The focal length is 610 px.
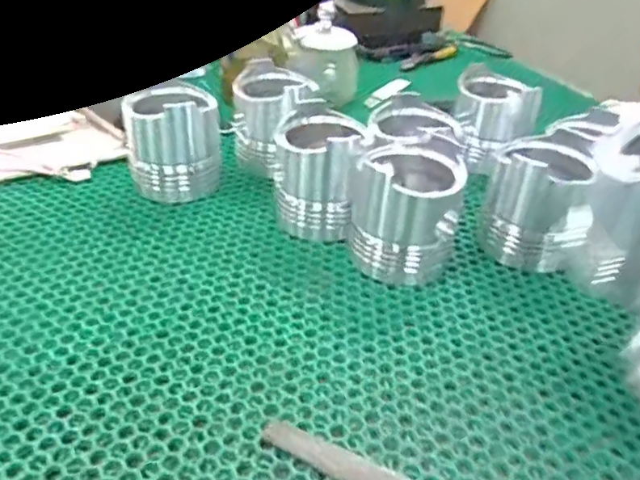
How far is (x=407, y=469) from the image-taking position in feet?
1.122

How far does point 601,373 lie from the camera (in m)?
0.411

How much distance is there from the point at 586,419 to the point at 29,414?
1.117 ft

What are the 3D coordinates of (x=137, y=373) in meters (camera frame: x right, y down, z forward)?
(-0.118, 0.086, 0.389)

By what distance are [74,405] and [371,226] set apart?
244mm

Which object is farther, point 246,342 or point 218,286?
point 218,286

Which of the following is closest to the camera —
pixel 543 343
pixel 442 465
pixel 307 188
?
pixel 442 465

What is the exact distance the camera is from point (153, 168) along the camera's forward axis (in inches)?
22.04

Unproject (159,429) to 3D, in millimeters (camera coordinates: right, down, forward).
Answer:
(-94, 111, 355)

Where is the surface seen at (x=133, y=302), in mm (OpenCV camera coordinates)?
(-137, 46, 445)

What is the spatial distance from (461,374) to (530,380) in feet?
0.152

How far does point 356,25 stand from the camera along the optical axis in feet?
3.426

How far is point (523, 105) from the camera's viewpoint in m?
0.628

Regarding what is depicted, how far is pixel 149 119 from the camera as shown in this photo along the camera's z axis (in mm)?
530

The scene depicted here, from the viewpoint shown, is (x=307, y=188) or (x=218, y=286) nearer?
(x=218, y=286)

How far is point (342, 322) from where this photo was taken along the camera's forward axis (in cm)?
44.1

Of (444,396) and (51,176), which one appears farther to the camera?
(51,176)

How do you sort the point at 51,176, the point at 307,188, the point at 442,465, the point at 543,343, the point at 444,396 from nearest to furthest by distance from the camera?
the point at 442,465, the point at 444,396, the point at 543,343, the point at 307,188, the point at 51,176

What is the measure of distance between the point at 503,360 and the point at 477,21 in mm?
2282

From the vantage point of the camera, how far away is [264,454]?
344 millimetres

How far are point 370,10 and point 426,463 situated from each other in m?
0.847

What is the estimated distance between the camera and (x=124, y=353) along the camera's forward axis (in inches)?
15.87

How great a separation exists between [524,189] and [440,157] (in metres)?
0.071
